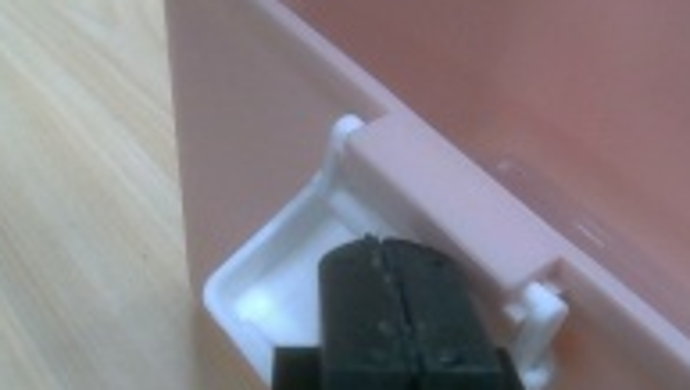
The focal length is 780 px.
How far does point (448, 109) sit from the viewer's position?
294mm

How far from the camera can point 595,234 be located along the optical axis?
11.07 inches

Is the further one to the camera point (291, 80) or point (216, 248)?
point (216, 248)

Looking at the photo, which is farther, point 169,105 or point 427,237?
point 169,105

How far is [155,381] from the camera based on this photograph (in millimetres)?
222

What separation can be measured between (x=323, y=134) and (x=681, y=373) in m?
0.066

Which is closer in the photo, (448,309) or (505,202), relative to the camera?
(448,309)

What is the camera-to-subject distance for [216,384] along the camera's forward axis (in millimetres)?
224

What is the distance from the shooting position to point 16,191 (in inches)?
10.64

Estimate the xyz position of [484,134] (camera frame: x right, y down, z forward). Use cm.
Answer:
(5.3, -2.3, 30.5)

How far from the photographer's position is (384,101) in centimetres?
11.4

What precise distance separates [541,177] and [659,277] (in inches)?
2.21

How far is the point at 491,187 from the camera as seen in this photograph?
0.103 metres

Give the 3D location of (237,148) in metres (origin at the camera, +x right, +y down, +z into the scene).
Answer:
(-0.023, -0.010, 0.164)

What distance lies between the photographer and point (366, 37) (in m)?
0.238

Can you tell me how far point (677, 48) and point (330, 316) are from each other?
0.665ft
